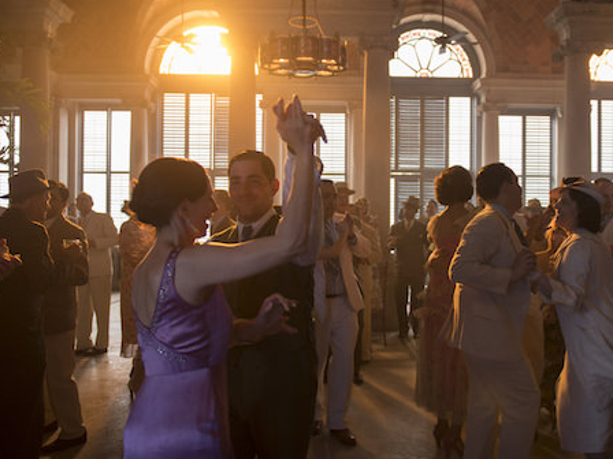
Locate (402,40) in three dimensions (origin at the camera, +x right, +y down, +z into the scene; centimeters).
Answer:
(236, -464, 1608)

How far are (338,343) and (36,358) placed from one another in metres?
1.91

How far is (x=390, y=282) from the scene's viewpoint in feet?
29.3

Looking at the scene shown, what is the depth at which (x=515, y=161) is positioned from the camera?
1595cm

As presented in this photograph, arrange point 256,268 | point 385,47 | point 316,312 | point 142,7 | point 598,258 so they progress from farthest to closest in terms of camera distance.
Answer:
point 142,7 > point 385,47 > point 316,312 > point 598,258 > point 256,268

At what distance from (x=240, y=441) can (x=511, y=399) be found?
1597 millimetres

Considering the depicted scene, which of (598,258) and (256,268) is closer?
(256,268)

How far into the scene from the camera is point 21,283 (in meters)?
3.53

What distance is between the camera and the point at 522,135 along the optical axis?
15851 mm

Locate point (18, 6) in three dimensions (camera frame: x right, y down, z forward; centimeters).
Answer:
(-410, -319, 970)

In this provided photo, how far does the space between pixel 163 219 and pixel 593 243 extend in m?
2.29

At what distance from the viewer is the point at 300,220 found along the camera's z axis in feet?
5.48

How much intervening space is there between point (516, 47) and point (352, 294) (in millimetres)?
12444

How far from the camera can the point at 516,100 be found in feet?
50.3

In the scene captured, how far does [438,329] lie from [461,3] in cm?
1320

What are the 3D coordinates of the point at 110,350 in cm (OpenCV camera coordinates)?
(-220, 136, 762)

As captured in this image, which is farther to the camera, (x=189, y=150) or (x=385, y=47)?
(x=189, y=150)

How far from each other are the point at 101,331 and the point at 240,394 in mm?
5681

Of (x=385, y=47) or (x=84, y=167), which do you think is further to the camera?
(x=84, y=167)

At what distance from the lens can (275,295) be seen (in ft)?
5.90

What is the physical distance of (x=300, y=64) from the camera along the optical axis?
689 centimetres

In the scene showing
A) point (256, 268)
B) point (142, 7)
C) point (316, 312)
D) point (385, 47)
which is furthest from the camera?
point (142, 7)

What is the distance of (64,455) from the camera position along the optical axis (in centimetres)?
421
